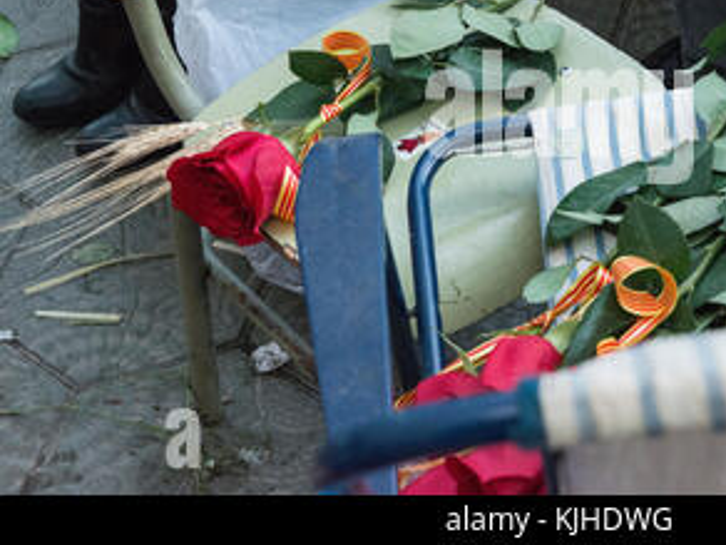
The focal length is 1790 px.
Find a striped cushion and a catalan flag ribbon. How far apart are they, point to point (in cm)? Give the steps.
Striped cushion: pixel (675, 123), depth ≈ 138.2 cm
Catalan flag ribbon: pixel (583, 302), depth ≈ 125.6 cm
Offset in the image plane ≈ 14.7 cm
Depth offset = 138.2 - 125.6 = 12.6 cm
Straight-line distance = sqrt(offset in the image plane^2 + depth offset^2) = sqrt(14.7^2 + 12.6^2) = 19.4 cm
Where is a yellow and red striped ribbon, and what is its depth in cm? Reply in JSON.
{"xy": [538, 322], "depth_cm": 126.8}
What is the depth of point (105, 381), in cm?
182.0
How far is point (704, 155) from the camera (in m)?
1.297
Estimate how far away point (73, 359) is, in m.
1.848
